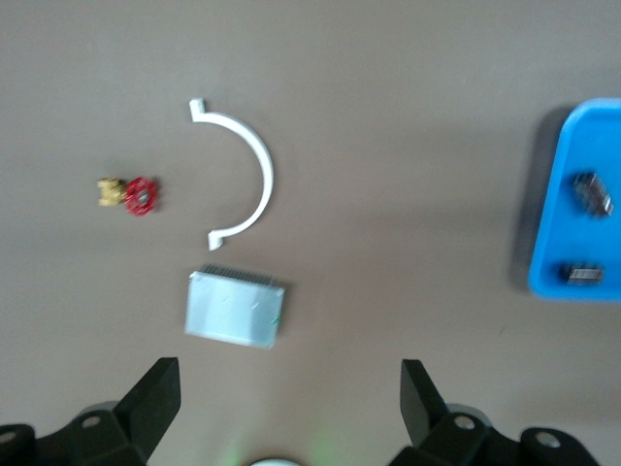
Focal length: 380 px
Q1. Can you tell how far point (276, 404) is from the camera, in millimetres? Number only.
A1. 636

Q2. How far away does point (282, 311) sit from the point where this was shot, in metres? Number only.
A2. 0.579

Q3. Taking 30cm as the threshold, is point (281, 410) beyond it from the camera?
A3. Yes.

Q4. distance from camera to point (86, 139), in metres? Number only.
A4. 0.505

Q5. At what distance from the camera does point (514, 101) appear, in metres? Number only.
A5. 0.475

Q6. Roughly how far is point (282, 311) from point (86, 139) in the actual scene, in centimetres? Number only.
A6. 36.5

